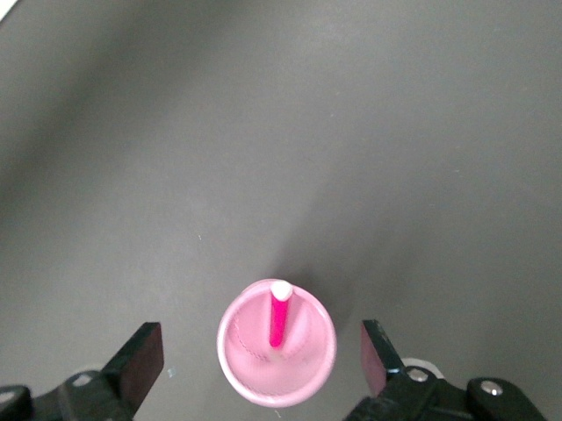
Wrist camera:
Locate the magenta-pink felt-tip marker and estimate the distance from the camera (cm). Not visible? Then just say "N/A". Answer: 277,317, 27 centimeters
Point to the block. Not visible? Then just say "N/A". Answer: N/A
What's the z-distance of the spot at pixel 394,196 from the camera? I need it in cm. Answer: That's 38 centimeters.
